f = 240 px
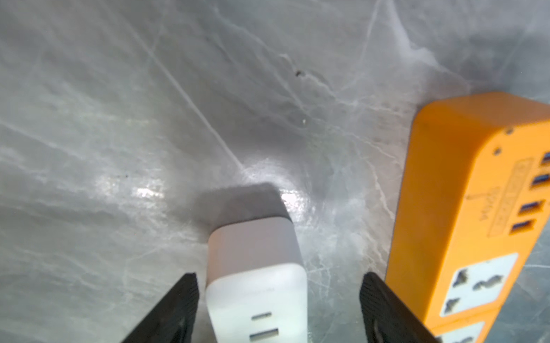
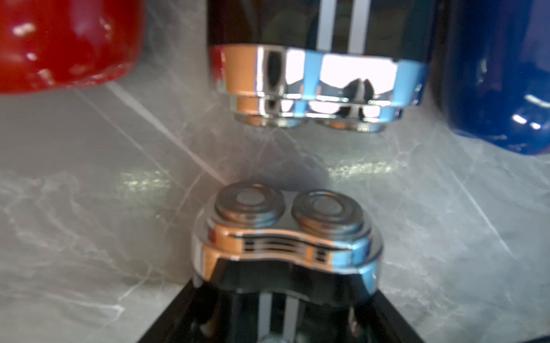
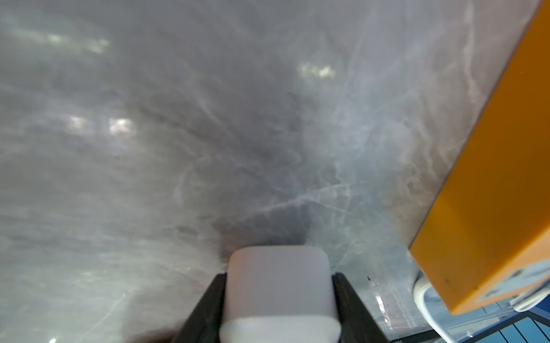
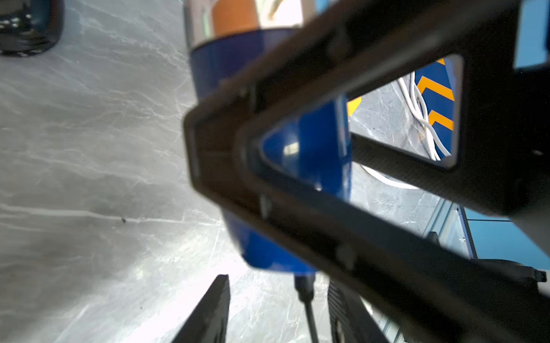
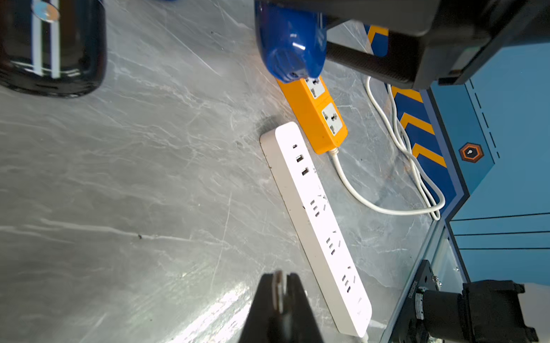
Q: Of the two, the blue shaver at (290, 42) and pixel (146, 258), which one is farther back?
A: Pixel (146, 258)
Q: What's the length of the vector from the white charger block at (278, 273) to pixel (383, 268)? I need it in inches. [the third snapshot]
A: 3.6 inches
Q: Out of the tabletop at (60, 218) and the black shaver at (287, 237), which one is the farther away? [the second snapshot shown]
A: The tabletop
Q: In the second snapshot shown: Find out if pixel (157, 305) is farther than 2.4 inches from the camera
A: Yes
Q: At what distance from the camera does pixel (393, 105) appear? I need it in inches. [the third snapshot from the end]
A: 2.5 inches
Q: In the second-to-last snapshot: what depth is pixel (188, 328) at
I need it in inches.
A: 2.8 inches
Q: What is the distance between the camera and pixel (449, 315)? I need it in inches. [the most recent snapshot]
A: 14.0 inches
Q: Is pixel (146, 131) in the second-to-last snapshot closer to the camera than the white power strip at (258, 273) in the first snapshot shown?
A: No
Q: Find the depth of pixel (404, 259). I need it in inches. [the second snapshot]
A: 4.4 inches
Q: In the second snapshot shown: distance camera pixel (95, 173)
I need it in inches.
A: 3.2 inches
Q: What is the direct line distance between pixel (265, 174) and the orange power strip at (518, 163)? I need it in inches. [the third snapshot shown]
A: 2.9 inches
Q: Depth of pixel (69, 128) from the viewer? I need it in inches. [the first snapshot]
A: 3.1 inches
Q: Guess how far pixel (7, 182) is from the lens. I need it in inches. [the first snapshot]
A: 3.3 inches
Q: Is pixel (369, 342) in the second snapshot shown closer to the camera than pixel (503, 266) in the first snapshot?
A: Yes
